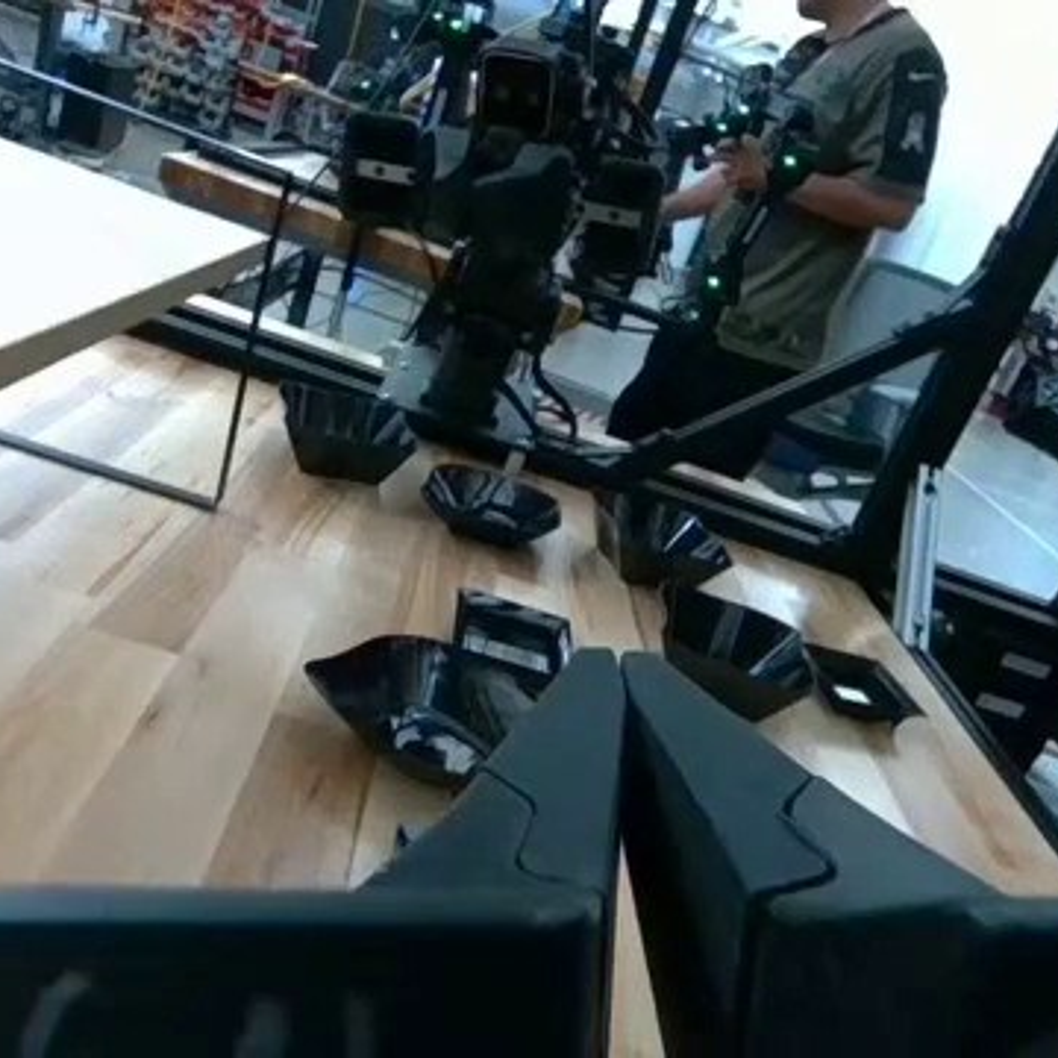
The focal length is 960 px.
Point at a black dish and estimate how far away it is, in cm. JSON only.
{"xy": [351, 442], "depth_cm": 62.5}
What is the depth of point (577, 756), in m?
0.08
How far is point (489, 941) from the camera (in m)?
0.04
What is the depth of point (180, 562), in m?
0.47
